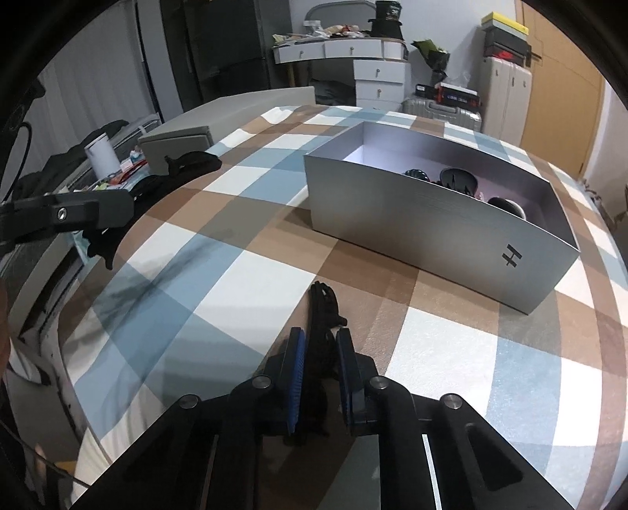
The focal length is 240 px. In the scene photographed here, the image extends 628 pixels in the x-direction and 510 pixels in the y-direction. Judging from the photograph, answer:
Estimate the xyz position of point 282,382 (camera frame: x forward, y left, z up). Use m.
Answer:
(0.078, 0.013, -0.038)

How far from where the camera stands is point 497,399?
95 mm

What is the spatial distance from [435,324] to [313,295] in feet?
0.250

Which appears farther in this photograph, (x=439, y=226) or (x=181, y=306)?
(x=181, y=306)

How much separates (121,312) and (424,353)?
0.227 m

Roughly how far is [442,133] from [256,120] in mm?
361

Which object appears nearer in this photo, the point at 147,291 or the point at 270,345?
the point at 270,345

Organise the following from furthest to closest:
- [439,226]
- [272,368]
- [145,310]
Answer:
[145,310] → [439,226] → [272,368]

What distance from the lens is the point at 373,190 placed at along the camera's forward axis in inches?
5.23

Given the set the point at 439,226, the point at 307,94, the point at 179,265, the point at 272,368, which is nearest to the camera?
the point at 272,368

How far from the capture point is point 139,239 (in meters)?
0.211

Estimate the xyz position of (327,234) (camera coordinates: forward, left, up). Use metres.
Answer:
(0.185, -0.005, 0.030)

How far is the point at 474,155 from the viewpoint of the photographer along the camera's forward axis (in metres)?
0.154

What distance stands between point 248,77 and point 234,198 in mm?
2000

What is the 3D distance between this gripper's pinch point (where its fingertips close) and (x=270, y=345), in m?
0.030

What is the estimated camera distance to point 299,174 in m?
0.254

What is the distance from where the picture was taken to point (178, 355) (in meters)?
0.128

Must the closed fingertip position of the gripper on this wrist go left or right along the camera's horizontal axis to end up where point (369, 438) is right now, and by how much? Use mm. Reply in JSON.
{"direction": "right", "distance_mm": 22}

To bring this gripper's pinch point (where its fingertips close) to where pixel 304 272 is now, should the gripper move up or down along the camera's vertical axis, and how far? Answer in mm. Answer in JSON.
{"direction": "up", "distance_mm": 37}

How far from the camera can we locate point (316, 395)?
11.0cm

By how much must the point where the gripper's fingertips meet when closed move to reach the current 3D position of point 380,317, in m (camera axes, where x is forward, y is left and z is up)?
(0.008, -0.034, 0.011)

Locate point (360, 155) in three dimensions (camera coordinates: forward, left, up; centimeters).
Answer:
(21.1, -3.8, 11.3)

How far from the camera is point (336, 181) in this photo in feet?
0.472

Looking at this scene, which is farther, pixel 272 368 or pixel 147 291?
pixel 147 291

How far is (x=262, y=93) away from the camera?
0.529 metres

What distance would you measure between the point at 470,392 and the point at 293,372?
9.7 centimetres

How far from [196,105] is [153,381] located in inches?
110.96
